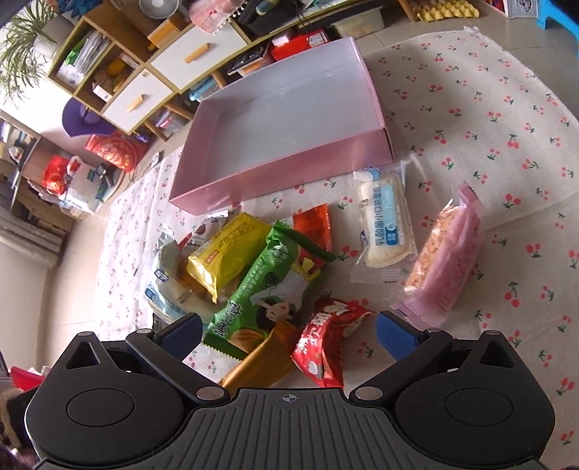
3D dist the point at (426,166) to the pink wafer packet near (445,260): 0.11 meters
the pink wafer packet near (445,260) camera range: 0.14 meters
the yellow packet near (227,253) depth (from camera): 0.22 meters
the red packet near (325,340) distance to camera: 0.17 meters
the green chip packet near (267,285) depth (from camera): 0.19 meters
measured depth of the point at (426,166): 0.21 meters
line length the yellow packet near (227,253) to the golden packet near (261,361): 0.09 meters
depth reading for the golden packet near (261,361): 0.19 meters
